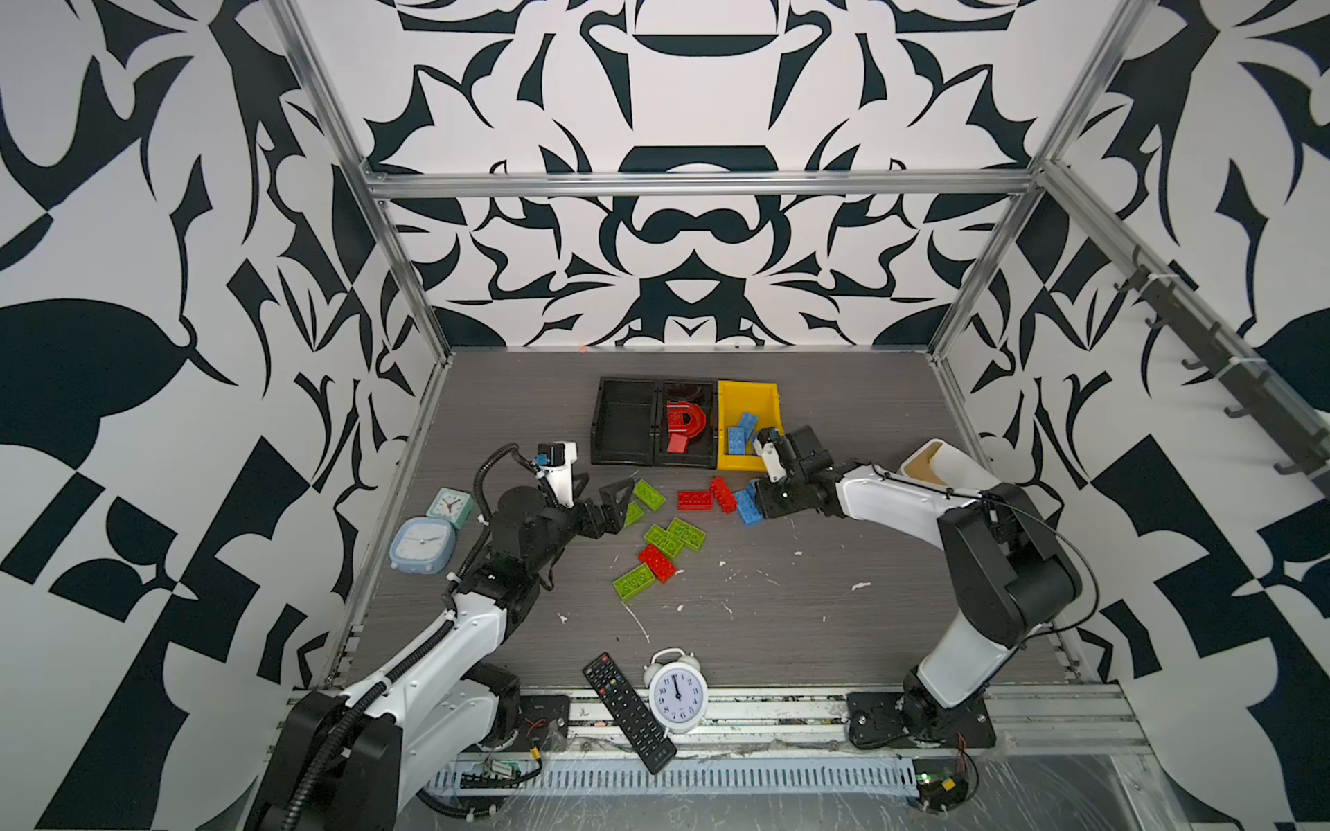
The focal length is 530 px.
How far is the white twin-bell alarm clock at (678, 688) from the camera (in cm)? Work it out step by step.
Edges: (648, 696), (707, 681)
True size ≈ 8.8 cm
Size in pixels = √((707 − 648)² + (696 − 681)²) = 61 px
Distance from the camera = focal length × true size ÷ size in pixels = 530 × 8.8 ÷ 61 = 76.5 cm
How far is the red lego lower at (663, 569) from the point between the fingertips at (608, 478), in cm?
19.3
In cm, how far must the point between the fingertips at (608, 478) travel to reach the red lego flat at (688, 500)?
20.9
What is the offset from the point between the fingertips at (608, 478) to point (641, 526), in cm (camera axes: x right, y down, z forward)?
4.7, 10.2, 11.5
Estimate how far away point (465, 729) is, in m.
0.595
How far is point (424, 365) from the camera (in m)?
1.252
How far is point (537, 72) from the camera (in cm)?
82.4
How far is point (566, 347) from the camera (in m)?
1.286
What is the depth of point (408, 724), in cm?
45.6
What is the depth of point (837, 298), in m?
1.196
